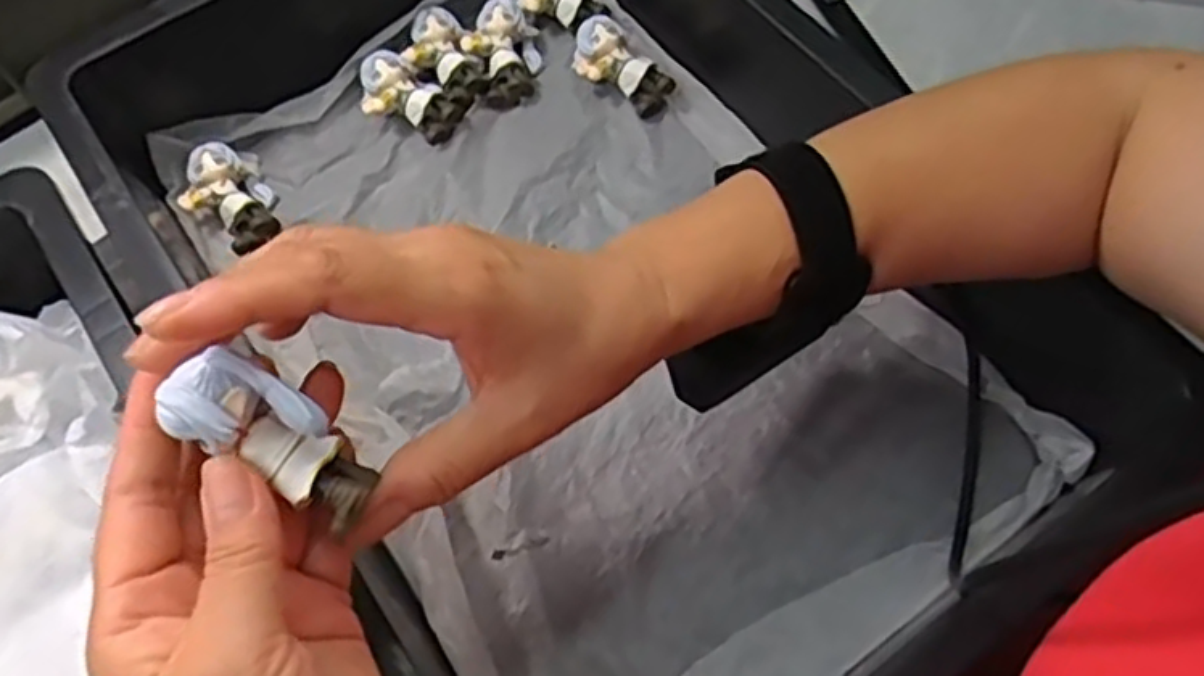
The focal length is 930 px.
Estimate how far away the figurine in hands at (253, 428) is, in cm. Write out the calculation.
Opposite edges: (171, 372), (373, 492)
Actual size ≈ 6.3 cm
Apparent size = √((373 - 171)² + (492 - 372)²) = 235 px
Depth = focal length × actual size / apparent size = 930 × 6.3 / 235 = 24.9 cm
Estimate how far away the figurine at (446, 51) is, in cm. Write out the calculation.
Opposite edges: (411, 24), (484, 86)
Actual size ≈ 5.3 cm
Apparent size = √((484 - 411)² + (86 - 24)²) = 96 px
Depth = focal length × actual size / apparent size = 930 × 5.3 / 96 = 51.3 cm
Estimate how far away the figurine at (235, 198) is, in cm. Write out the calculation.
Opposite edges: (188, 155), (281, 231)
Actual size ≈ 6.3 cm
Apparent size = √((281 - 188)² + (231 - 155)²) = 120 px
Depth = focal length × actual size / apparent size = 930 × 6.3 / 120 = 48.8 cm
